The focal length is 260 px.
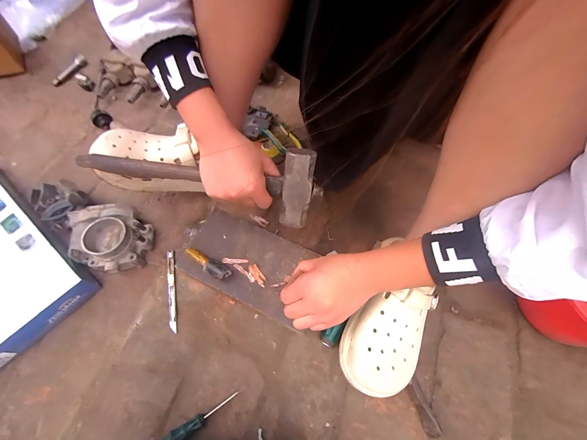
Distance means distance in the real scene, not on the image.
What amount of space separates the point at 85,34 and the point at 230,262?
90.4cm

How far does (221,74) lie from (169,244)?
308 mm

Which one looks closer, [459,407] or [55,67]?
[459,407]

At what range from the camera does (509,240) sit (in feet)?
0.717

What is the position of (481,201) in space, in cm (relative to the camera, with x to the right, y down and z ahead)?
(18.7, -1.9, 25.9)

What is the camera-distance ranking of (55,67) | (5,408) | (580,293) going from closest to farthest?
1. (580,293)
2. (5,408)
3. (55,67)

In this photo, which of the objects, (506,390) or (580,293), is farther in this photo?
(506,390)

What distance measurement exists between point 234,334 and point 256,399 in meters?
0.097

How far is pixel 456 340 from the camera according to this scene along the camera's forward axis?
0.427 m

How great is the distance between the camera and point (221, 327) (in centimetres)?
42.8

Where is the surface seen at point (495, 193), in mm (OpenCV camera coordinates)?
(191, -25, 246)

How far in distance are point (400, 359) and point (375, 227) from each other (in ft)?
0.804

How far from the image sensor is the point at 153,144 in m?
0.434

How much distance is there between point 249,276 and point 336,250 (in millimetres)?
179

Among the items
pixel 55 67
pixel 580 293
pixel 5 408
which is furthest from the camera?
pixel 55 67

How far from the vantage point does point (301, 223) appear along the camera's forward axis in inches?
14.93

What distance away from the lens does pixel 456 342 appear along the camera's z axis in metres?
0.425

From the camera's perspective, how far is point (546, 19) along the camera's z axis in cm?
16.6

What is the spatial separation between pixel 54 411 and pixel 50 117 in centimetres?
60.1

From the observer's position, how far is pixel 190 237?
0.498 m

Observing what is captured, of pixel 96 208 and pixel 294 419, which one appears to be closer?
pixel 294 419

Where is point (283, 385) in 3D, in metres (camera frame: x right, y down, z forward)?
(-0.015, 0.251, 0.394)

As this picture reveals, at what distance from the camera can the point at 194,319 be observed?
429 mm
